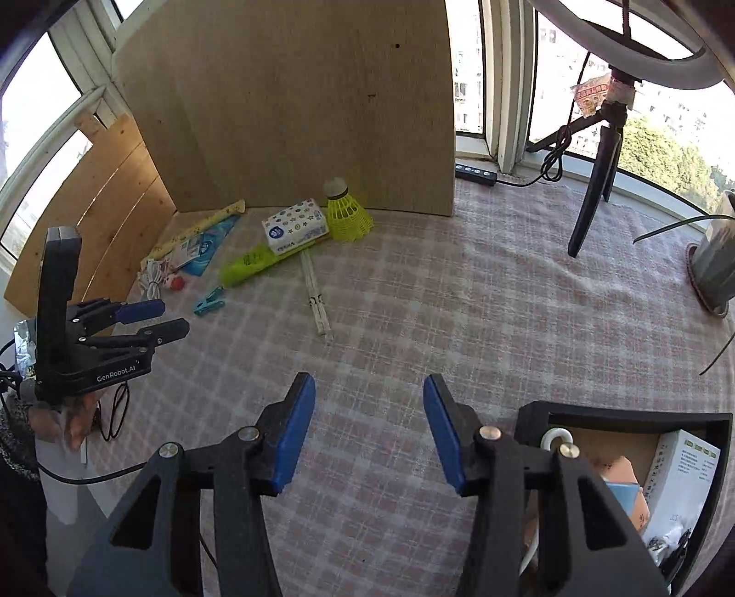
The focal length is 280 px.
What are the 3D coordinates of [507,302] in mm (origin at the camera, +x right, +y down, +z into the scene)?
(132, -4, 248)

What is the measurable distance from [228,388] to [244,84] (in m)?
0.348

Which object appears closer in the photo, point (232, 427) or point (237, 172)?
point (232, 427)

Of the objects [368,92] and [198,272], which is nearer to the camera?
[368,92]

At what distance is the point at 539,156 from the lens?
306 millimetres

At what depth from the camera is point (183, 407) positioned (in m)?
0.268

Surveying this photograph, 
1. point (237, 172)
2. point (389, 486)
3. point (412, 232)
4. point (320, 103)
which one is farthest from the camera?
point (237, 172)

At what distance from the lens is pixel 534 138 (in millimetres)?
284

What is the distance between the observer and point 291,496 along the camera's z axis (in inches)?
8.14

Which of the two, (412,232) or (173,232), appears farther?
(173,232)

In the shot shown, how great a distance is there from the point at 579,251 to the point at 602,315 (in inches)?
3.12

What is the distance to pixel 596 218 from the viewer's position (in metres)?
0.265

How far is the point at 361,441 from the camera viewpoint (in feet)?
0.723

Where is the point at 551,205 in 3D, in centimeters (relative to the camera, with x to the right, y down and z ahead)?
(22.9, -12.7, 28.6)

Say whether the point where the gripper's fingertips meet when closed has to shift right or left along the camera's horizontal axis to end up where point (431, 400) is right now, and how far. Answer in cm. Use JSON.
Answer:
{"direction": "right", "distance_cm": 2.1}

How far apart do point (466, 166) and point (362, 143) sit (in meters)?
0.149

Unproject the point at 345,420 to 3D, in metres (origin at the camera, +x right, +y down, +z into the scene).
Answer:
(-0.020, 0.099, 0.231)

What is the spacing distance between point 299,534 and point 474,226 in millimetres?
363

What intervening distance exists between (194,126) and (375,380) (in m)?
0.418

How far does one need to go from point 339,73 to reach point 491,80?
0.180 m

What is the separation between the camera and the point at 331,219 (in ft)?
1.010

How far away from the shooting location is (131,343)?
0.520 ft

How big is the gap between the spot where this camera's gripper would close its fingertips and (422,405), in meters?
0.114

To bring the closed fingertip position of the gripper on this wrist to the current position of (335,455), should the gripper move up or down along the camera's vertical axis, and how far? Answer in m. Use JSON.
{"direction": "down", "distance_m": 0.091}

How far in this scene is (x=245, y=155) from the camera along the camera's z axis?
317mm

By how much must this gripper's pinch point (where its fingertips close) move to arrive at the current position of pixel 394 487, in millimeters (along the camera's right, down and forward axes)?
(20, 111, 67)

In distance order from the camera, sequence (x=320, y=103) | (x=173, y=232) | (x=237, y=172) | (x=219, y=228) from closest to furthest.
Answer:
(x=320, y=103) < (x=237, y=172) < (x=219, y=228) < (x=173, y=232)
